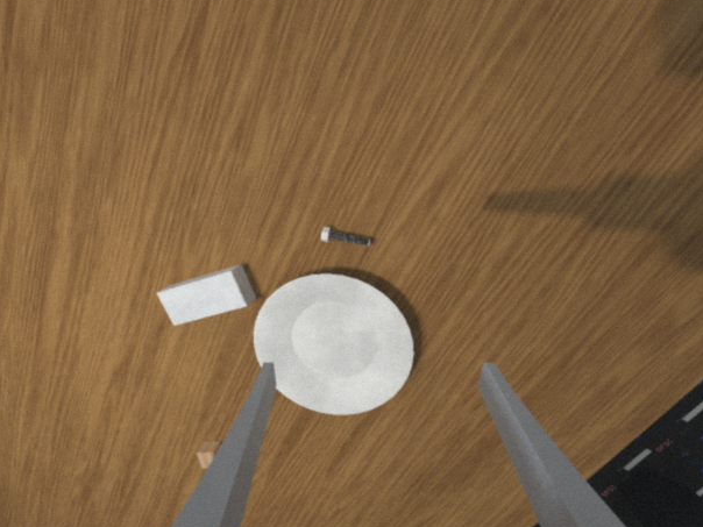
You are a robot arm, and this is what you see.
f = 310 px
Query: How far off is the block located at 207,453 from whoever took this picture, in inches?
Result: Approx. 15.8 in.
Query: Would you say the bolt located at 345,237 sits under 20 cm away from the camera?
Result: No.
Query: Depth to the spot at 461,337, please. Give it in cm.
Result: Approx. 32.4 cm.
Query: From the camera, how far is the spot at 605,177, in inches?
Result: Approx. 10.3 in.
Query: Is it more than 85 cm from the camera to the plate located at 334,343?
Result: No.
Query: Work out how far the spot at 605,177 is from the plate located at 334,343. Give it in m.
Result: Approx. 0.295 m.
